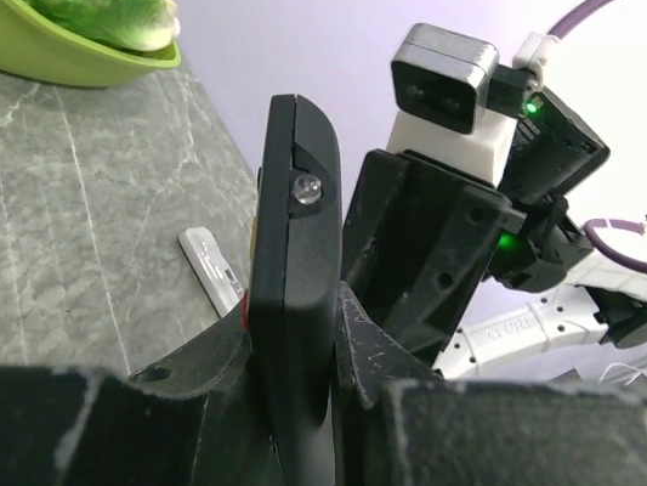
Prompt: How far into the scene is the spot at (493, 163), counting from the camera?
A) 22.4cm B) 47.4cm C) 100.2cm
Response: A) 22.4cm

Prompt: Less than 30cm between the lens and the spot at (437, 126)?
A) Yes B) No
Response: A) Yes

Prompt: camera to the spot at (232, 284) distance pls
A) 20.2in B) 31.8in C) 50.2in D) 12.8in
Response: A) 20.2in

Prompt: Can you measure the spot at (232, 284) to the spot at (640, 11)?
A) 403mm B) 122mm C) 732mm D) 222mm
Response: C) 732mm

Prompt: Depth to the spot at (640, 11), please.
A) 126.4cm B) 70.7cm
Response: B) 70.7cm

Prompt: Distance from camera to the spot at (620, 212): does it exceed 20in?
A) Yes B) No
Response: A) Yes

